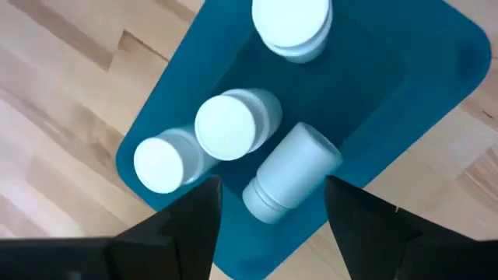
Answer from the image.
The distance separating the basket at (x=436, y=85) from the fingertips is 149 millimeters.
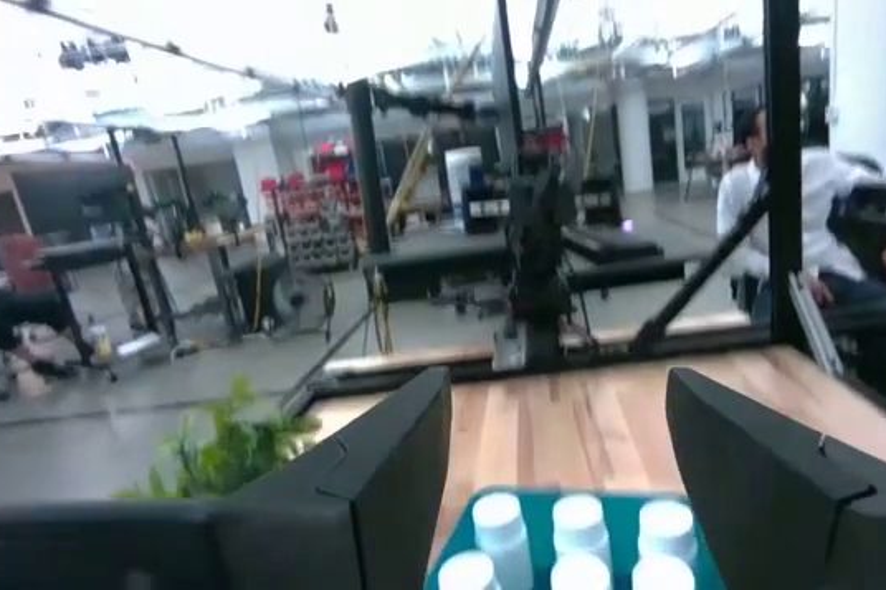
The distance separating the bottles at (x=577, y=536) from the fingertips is 293 millimeters.
